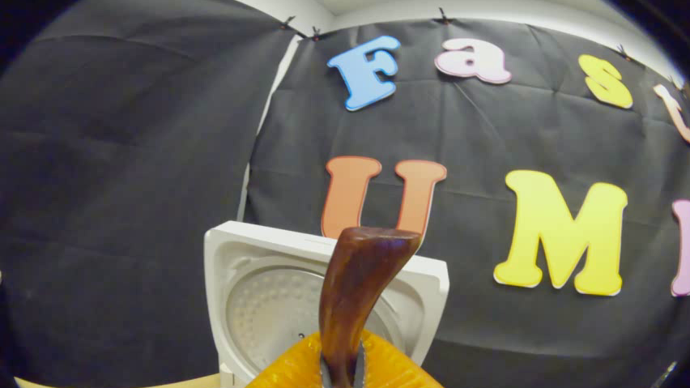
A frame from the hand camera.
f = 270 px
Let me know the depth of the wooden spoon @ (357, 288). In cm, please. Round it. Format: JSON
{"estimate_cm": 9}

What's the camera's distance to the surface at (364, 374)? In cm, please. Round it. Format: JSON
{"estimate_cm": 8}

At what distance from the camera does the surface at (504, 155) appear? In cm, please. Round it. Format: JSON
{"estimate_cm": 53}

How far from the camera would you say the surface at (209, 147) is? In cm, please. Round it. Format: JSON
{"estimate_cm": 66}

